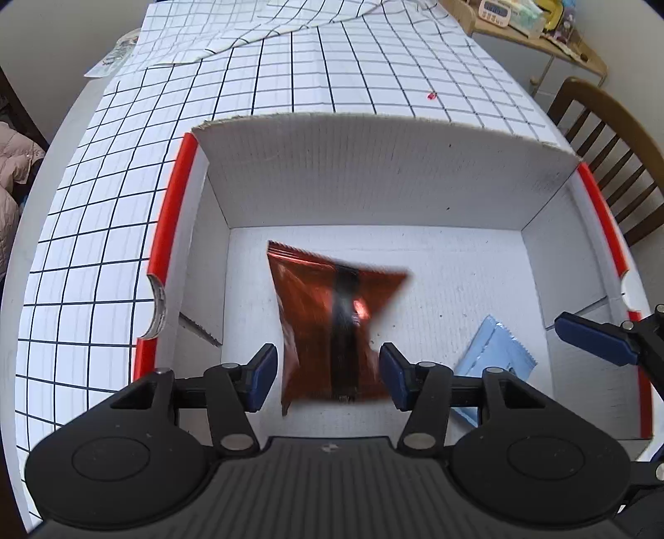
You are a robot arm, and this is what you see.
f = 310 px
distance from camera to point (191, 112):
31.9 cm
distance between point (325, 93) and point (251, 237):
22.0 cm
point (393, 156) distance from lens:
18.6 cm
